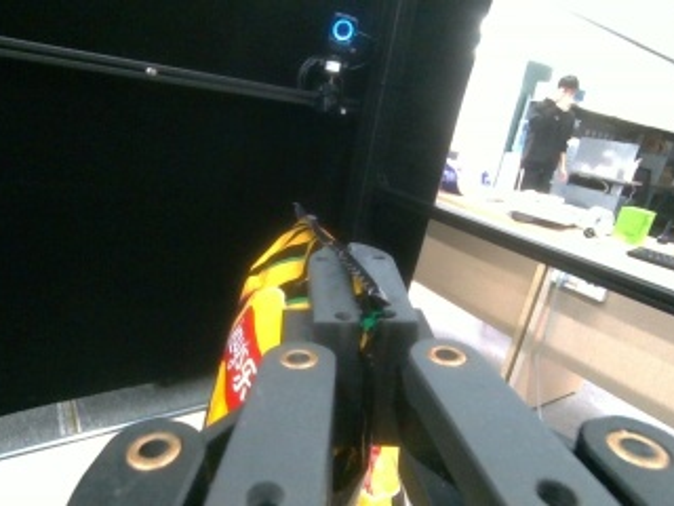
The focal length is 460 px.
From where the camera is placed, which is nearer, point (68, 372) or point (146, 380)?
point (68, 372)

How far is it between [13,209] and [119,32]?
0.480 metres

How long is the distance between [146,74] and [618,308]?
1490mm

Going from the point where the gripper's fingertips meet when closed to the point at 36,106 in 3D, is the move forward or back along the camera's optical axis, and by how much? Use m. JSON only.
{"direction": "forward", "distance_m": 0.856}

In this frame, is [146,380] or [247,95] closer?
[247,95]

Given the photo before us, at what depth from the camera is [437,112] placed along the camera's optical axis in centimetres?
132.9

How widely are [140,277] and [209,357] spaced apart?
39.6cm

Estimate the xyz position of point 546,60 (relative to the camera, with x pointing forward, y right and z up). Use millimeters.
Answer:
(4230, 1869, 1731)

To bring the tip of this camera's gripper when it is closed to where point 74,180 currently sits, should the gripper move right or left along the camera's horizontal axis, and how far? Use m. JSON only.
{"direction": "left", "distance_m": 0.641}

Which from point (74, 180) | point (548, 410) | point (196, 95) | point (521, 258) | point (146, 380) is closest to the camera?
point (74, 180)

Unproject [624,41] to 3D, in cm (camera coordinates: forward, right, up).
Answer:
(478.0, 287.0, 212.5)

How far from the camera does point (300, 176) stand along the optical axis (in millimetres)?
1438

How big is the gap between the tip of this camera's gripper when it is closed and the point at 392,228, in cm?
136.1

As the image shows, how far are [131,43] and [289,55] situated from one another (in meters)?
0.432

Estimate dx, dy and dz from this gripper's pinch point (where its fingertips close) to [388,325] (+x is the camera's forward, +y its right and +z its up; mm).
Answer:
(-30, 8, -6)

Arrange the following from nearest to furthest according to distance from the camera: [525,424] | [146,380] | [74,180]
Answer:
[525,424]
[74,180]
[146,380]

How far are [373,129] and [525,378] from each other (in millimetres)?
1083

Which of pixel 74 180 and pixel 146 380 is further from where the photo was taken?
pixel 146 380

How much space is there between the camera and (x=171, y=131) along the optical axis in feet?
3.829

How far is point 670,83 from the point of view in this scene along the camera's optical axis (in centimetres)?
539.2

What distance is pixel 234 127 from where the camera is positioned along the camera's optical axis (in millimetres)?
1263

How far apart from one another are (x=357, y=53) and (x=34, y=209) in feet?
3.184

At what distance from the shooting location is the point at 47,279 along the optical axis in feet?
3.666

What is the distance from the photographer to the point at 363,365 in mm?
85

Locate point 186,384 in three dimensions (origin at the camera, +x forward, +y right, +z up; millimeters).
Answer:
(1532, -516, -450)

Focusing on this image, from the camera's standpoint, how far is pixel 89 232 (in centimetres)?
113.7

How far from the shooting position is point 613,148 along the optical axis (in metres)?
4.662
